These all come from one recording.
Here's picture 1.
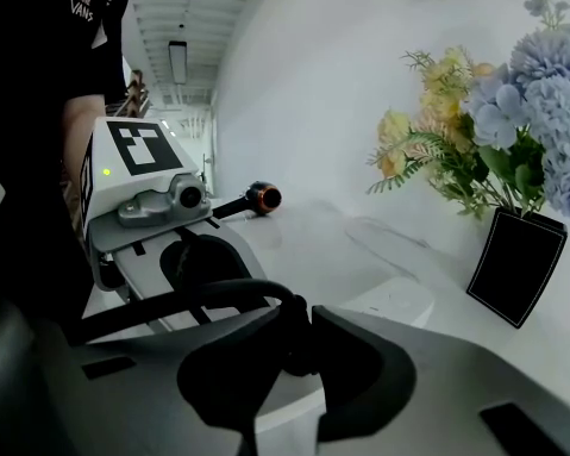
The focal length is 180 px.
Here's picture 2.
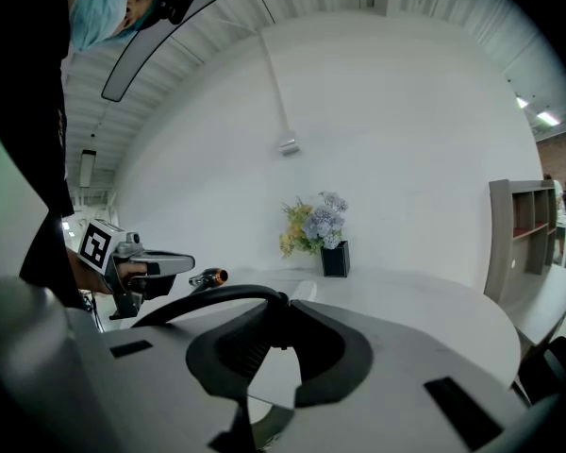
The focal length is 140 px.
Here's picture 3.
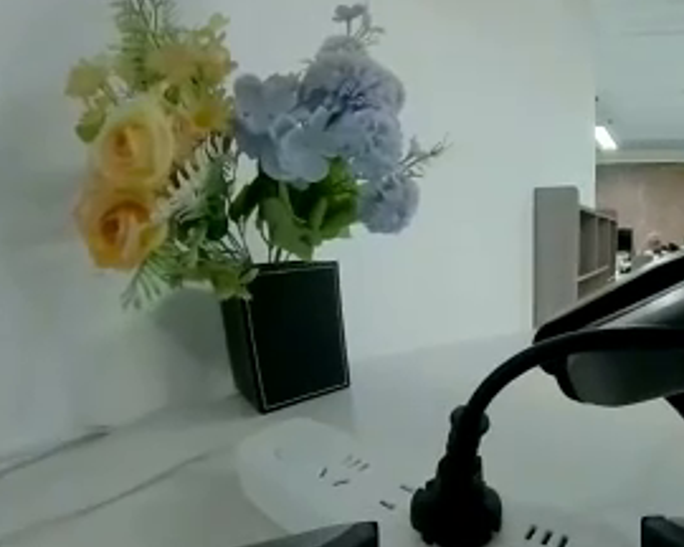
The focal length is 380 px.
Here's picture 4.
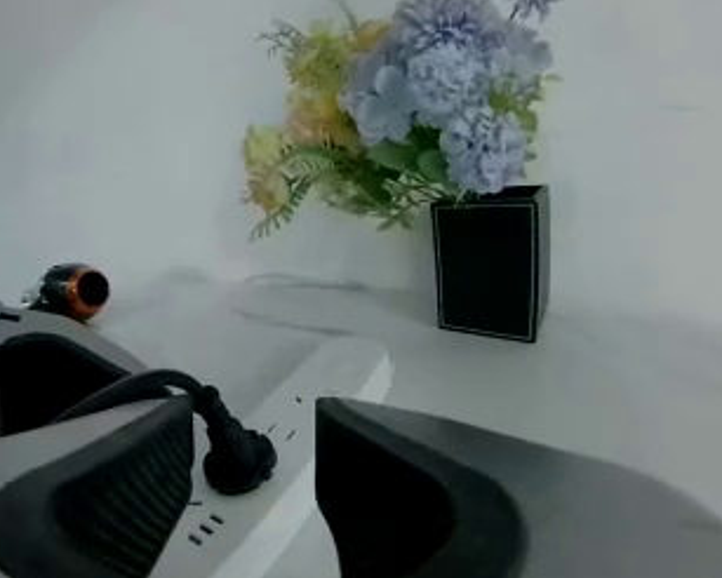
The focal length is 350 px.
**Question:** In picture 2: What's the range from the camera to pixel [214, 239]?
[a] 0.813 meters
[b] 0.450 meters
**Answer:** [a]

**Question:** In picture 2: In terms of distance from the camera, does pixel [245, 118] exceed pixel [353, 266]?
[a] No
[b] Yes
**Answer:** [b]

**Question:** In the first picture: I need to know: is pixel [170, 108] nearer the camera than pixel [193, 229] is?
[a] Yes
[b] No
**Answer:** [b]

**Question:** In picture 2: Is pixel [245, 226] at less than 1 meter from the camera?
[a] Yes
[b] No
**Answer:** [a]

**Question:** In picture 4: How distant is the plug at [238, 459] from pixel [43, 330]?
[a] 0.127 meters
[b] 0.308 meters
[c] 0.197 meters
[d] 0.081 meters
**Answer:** [a]

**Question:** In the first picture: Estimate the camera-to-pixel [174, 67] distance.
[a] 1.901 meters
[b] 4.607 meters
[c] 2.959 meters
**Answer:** [a]

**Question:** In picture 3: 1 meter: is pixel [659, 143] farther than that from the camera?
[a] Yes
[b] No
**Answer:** [a]

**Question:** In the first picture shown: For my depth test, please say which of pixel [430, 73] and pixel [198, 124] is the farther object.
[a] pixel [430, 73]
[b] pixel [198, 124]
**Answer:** [b]

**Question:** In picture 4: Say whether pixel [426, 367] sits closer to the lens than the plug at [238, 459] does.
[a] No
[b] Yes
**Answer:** [a]

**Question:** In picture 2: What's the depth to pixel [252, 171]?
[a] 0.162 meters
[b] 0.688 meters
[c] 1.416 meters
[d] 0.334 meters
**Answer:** [b]

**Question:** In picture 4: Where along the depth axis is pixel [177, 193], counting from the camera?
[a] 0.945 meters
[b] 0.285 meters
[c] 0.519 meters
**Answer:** [c]

